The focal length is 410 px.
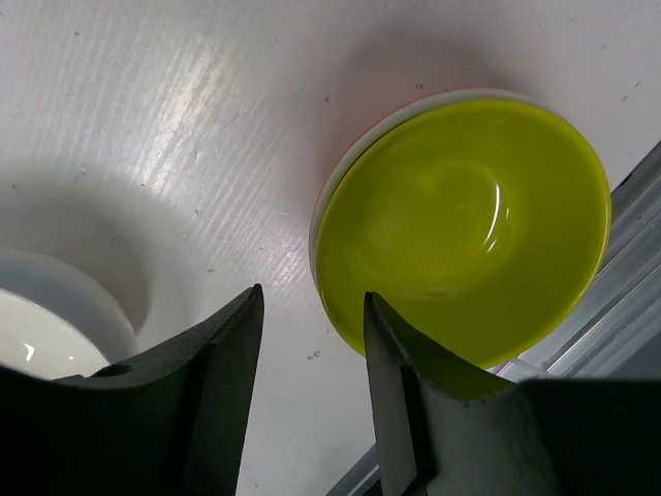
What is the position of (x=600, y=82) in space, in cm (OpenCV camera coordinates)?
(12.8, -8.0, 18.9)

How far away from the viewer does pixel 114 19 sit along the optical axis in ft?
0.532

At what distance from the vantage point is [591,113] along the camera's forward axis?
0.195 m

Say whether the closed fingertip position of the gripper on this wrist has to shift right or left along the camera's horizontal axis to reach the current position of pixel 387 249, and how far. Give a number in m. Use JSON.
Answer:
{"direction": "right", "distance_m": 0.035}

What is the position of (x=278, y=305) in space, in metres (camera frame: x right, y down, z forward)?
(-0.029, 0.031, 0.231)

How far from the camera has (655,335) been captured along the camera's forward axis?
0.263 metres

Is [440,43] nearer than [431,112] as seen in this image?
No

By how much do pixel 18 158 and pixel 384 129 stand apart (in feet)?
0.554

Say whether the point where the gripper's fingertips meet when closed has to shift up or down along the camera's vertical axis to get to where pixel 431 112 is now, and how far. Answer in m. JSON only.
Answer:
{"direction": "up", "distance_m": 0.062}

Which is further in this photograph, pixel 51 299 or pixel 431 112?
pixel 51 299

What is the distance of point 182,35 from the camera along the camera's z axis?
0.547ft

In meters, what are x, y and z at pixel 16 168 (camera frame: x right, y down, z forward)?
(-0.145, -0.038, 0.186)

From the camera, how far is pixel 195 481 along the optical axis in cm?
7.9

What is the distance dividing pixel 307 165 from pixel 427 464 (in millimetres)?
155

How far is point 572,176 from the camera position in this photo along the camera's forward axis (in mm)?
156

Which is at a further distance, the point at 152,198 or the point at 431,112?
the point at 152,198

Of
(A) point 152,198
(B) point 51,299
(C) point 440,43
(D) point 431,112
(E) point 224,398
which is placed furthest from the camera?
(A) point 152,198

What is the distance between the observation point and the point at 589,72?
18.6 cm

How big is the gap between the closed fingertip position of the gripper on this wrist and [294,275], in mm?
75

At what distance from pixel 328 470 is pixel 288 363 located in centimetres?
11.2

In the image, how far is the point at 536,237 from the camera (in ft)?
0.602

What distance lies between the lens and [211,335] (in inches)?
3.84

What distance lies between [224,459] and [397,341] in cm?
5.1

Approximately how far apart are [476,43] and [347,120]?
6.5cm

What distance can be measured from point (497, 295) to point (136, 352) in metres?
0.174

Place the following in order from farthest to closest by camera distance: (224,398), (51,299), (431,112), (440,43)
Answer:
(440,43) → (51,299) → (431,112) → (224,398)

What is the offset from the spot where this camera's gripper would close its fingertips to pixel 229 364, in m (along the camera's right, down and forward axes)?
(-0.019, 0.011, -0.049)
